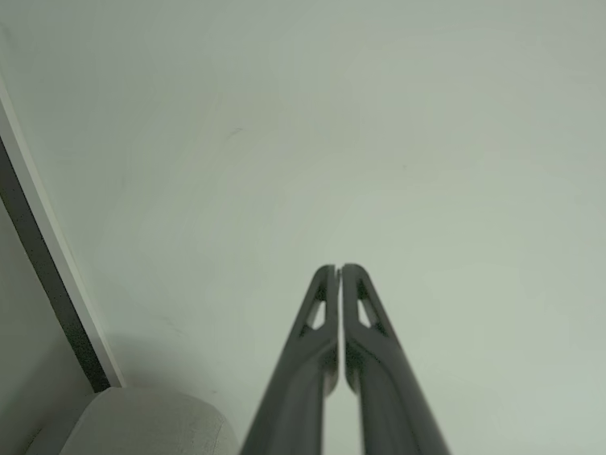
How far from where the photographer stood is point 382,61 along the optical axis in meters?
0.510

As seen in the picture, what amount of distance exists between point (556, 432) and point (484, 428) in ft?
0.562

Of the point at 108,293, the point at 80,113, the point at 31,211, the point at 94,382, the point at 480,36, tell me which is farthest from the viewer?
the point at 94,382

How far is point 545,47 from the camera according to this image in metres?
0.486

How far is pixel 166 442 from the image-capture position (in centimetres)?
60.9

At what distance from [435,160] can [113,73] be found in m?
0.459

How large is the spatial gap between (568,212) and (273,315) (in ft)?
1.749

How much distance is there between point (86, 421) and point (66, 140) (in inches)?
17.51

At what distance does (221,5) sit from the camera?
493mm

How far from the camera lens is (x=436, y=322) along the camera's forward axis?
28.41 inches

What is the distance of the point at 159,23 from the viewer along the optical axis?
508 millimetres

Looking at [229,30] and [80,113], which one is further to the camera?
[80,113]

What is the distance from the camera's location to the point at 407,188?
59.5cm

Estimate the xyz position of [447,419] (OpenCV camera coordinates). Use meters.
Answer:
(0.330, 0.441, 0.856)

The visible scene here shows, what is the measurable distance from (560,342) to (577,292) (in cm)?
12.2

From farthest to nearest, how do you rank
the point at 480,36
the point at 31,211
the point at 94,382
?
the point at 94,382
the point at 31,211
the point at 480,36

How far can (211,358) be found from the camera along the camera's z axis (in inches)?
31.81

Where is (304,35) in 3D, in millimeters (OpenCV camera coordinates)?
(3, -242, 502)

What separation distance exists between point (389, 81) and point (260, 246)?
1.062 feet

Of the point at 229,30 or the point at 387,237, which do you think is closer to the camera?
the point at 229,30

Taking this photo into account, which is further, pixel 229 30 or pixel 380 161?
pixel 380 161

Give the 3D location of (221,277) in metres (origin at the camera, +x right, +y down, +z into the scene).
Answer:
(-0.142, 0.088, 0.701)

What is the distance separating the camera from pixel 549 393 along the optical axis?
789 mm
